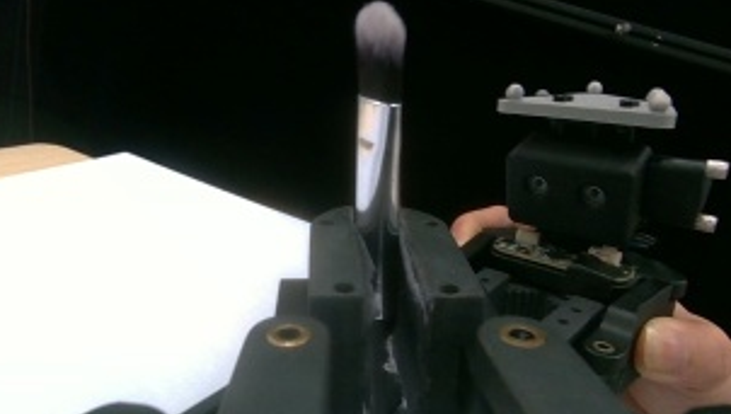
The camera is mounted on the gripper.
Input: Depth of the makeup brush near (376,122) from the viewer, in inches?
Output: around 3.5 in
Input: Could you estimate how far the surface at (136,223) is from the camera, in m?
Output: around 0.415 m
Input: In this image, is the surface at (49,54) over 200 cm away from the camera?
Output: no
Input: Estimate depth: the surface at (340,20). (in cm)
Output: around 113.3 cm
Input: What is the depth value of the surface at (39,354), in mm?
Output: around 247 mm
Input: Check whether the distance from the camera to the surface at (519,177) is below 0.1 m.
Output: no
